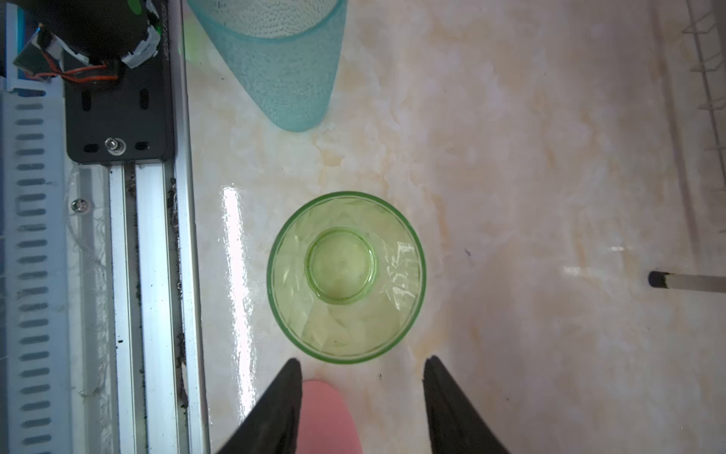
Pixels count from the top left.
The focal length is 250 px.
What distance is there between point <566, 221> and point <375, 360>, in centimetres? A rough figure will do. 23 centimetres
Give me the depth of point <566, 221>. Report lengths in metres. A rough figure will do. 0.25 metres
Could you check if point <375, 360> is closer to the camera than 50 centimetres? yes
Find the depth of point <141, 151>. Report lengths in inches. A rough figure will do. 8 inches
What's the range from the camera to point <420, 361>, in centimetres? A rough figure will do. 22 centimetres
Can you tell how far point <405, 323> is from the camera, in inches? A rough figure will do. 5 inches
